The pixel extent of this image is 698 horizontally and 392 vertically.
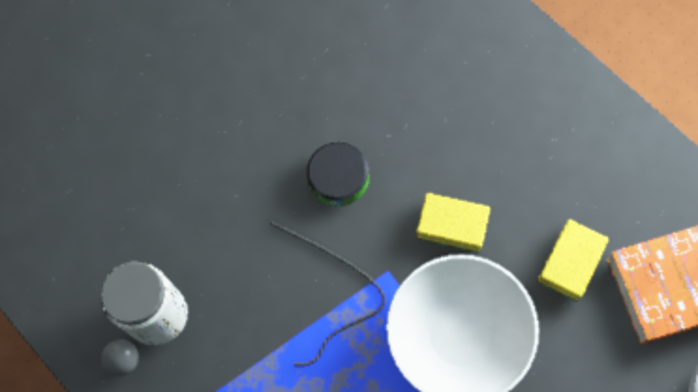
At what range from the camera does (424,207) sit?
4.325 ft

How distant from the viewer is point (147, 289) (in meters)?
1.19

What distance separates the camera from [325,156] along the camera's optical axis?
53.00 inches

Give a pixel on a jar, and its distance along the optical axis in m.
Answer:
[143, 302], 1.185 m

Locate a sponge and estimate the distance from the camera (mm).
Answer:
(573, 261), 1287 mm

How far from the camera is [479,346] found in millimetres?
1286

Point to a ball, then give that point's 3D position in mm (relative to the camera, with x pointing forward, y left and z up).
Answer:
[119,357], at (1260, 291, -204)
